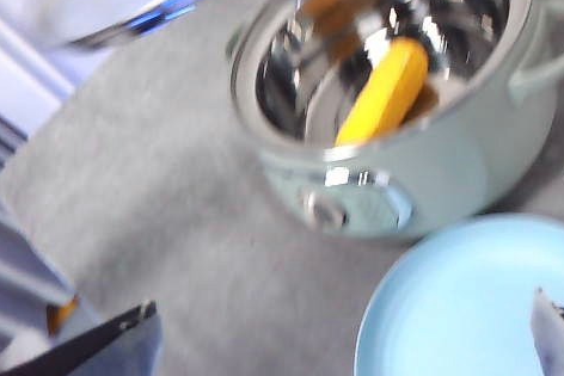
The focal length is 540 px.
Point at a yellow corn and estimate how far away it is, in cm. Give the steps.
Location: (387, 94)
Endpoints: (365, 86), (407, 110)
Span in pixels = √((407 − 365)² + (110 − 86)²) = 48 px
True span ≈ 4.1 cm
Distance = focal length × true span ÷ span in pixels = 540 × 4.1 ÷ 48 = 46.1 cm
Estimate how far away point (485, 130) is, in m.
0.357
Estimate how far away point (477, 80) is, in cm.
33.6
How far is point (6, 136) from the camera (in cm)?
136.4
